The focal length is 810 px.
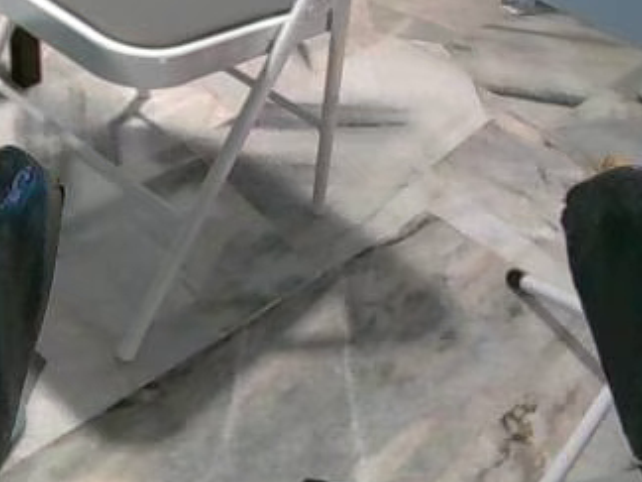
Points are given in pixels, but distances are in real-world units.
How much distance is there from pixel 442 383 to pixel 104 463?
45.3 centimetres

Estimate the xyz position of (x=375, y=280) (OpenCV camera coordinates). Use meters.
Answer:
(0.078, 0.057, 1.221)

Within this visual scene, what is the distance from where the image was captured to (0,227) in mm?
79

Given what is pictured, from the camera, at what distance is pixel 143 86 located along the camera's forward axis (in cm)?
78.6

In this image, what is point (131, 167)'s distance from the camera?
1.283 meters

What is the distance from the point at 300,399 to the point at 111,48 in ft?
1.670

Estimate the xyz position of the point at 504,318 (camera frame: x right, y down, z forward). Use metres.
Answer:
(0.265, 0.110, 1.219)

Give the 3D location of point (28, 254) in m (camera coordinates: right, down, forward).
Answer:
(-0.033, 0.002, 0.089)

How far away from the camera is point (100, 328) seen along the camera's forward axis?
1.052 metres

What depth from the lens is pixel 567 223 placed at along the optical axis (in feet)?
0.357

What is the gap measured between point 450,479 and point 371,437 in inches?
4.10

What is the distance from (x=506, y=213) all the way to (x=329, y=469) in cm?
60.6

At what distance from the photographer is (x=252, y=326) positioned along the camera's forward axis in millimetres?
1110

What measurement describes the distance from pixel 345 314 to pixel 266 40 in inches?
17.16

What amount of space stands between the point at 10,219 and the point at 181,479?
903 millimetres

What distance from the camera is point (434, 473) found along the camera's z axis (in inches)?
39.82

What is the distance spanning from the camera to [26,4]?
0.804 metres

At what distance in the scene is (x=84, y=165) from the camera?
1.261 metres
